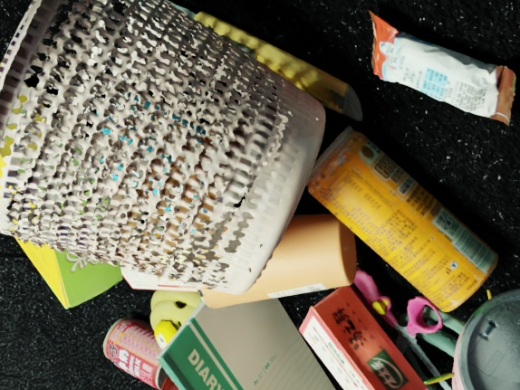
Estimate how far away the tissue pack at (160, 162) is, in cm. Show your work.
Endpoints: (154, 84), (154, 243)
Real size ≈ 14.1 cm
Size in the image = 243 − 84 = 159 px
Focal length ≈ 830 px
Distance from the camera = focal length × real size ÷ size in the image = 830 × 14.1 ÷ 159 = 73.6 cm
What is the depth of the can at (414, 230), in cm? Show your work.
Endpoints: (322, 153), (477, 291)
Real size ≈ 15.0 cm
Size in the image = √((477 − 322)² + (291 − 153)²) = 208 px
Distance from the camera = focal length × real size ÷ size in the image = 830 × 15.0 ÷ 208 = 59.9 cm
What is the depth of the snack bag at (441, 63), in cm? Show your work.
Endpoints: (373, 45), (513, 101)
Real size ≈ 9.4 cm
Size in the image = √((513 − 373)² + (101 − 45)²) = 151 px
Distance from the camera = focal length × real size ÷ size in the image = 830 × 9.4 ÷ 151 = 51.7 cm
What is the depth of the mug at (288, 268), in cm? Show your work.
Endpoints: (202, 291), (356, 265)
Real size ≈ 12.9 cm
Size in the image = √((356 − 202)² + (291 − 265)²) = 156 px
Distance from the camera = focal length × real size ÷ size in the image = 830 × 12.9 ÷ 156 = 68.6 cm
